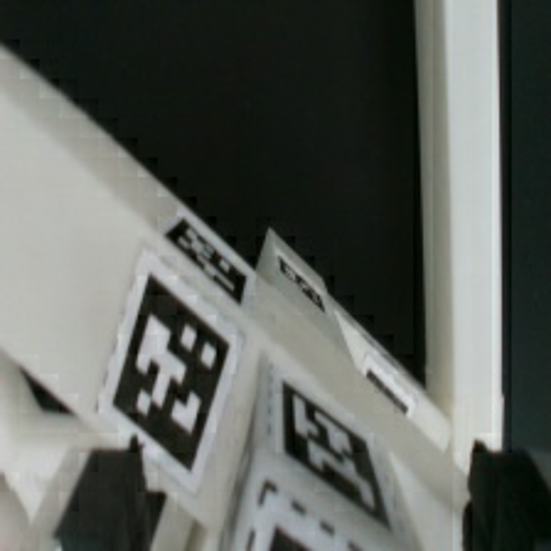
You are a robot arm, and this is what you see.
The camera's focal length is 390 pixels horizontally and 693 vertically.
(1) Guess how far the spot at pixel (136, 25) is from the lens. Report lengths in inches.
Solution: 6.8
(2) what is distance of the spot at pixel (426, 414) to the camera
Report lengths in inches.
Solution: 6.8
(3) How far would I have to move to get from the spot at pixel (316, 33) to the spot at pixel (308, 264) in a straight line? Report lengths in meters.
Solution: 0.060
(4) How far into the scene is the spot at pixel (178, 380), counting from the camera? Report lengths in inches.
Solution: 3.7
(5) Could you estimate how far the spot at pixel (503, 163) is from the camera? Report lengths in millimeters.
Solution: 188
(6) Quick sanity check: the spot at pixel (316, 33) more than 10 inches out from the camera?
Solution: nope
